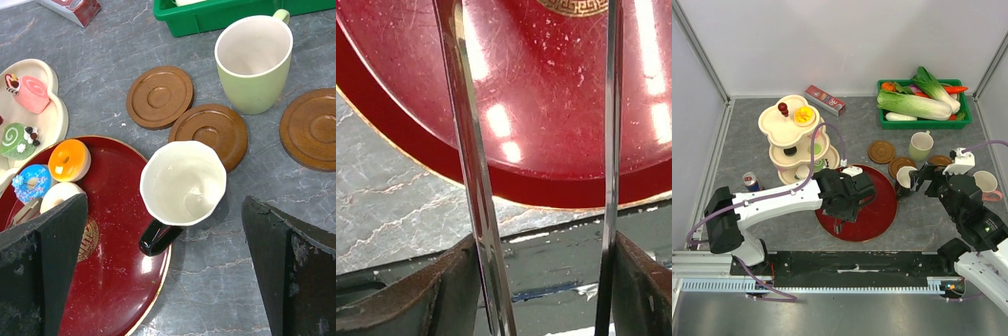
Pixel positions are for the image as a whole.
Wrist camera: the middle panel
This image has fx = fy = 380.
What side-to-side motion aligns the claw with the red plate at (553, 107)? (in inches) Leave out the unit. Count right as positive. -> 0.2
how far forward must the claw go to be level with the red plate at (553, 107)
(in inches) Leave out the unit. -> 4.4
